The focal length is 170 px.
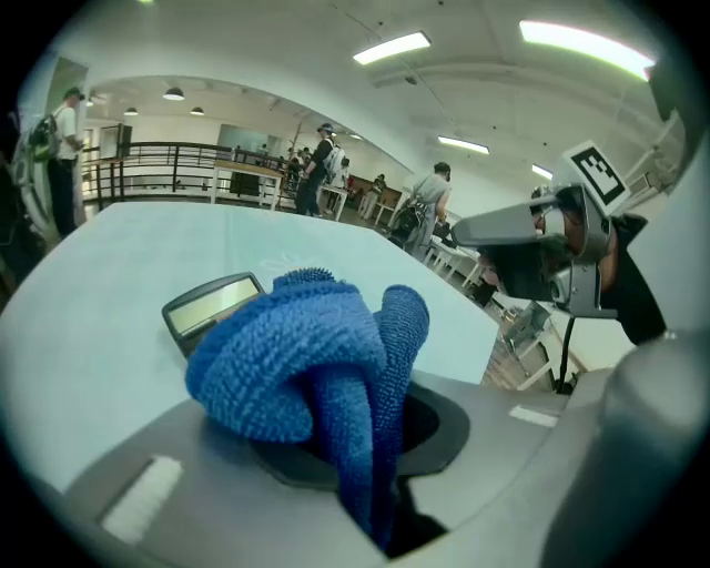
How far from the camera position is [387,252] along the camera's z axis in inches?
28.03

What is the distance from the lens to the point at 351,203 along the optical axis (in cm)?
630.3

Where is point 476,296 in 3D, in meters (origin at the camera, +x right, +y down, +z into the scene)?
(2.892, 0.376, 3.415)

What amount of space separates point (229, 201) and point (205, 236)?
3.261 metres

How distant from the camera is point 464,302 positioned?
1.893 feet

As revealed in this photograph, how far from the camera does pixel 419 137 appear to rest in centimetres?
380.3

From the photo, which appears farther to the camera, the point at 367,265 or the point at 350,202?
the point at 350,202

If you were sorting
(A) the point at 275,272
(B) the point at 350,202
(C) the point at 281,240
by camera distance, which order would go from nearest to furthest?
(A) the point at 275,272 < (C) the point at 281,240 < (B) the point at 350,202

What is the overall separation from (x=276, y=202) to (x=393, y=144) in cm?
338.5

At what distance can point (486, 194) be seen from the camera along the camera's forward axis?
3.518 meters

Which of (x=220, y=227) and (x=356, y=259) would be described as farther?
(x=356, y=259)

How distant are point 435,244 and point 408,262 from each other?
1.477 m

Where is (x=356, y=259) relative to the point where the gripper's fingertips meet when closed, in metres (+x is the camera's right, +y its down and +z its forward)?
(0.001, -0.121, 0.404)

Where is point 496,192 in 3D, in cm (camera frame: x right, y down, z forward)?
(377.1, -234.4, 330.7)

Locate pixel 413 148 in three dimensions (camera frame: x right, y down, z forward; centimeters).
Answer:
(174.8, -391.6, 399.7)

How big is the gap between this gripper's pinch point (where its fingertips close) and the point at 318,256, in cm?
34.8

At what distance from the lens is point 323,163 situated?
7.612 feet

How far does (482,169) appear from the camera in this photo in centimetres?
340.3

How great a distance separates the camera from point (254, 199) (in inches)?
116.97

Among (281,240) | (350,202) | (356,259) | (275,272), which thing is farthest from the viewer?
(350,202)

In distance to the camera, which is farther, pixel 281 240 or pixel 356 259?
pixel 356 259

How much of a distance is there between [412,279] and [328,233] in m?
0.349

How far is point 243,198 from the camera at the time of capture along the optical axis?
2.813 m

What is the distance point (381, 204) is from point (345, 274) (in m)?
6.003

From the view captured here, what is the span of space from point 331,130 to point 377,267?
2.835 metres
